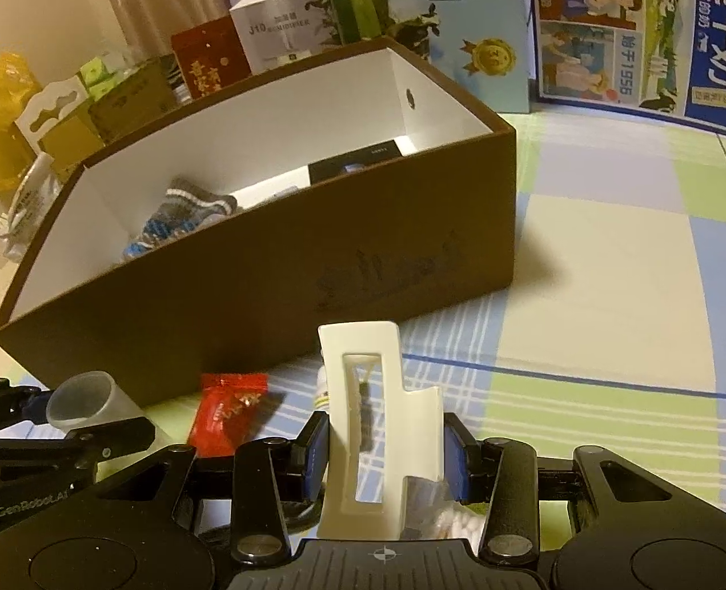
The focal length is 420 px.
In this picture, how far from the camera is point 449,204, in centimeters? 21.9 cm
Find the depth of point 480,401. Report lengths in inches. 9.2 in
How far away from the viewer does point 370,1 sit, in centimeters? 38.0 cm
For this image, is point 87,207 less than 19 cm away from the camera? no
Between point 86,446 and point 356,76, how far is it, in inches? 15.1 in
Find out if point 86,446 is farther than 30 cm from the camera no
